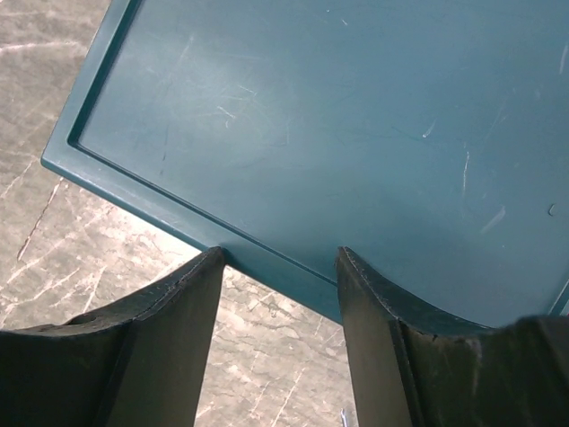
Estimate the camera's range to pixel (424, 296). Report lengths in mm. 146 mm
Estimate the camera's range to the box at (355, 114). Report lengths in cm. 14.6 cm
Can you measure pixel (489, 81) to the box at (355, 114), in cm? 5.6 cm
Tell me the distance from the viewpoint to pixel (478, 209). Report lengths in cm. 14.3 cm
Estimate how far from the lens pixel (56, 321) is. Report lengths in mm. 338 mm
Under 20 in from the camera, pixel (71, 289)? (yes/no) yes
